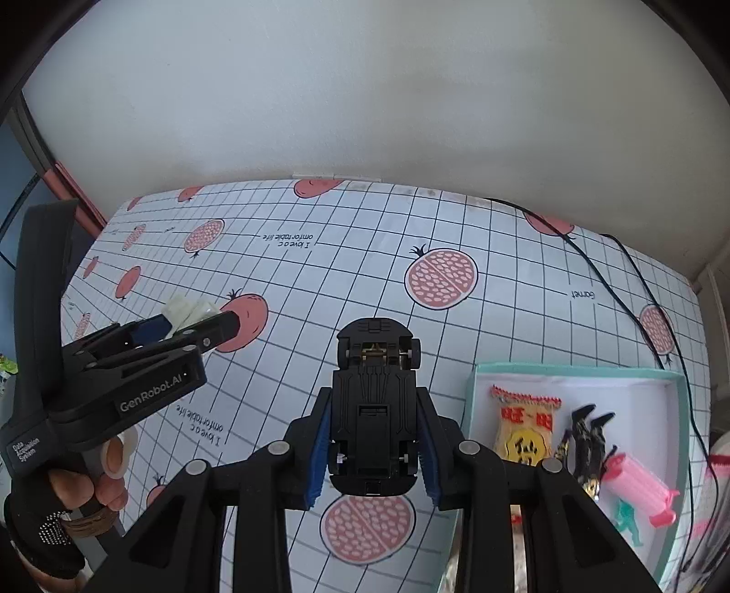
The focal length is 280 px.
closest to lens, pixel (x=153, y=222) or the tray seen at (x=570, y=368) = the tray seen at (x=570, y=368)
closest to lens, the snack packet seen at (x=525, y=434) or pixel (x=260, y=369) = the snack packet seen at (x=525, y=434)
closest to lens, pixel (x=161, y=388) or pixel (x=177, y=217) = pixel (x=161, y=388)
closest to lens, pixel (x=547, y=277) or pixel (x=602, y=339) = pixel (x=602, y=339)
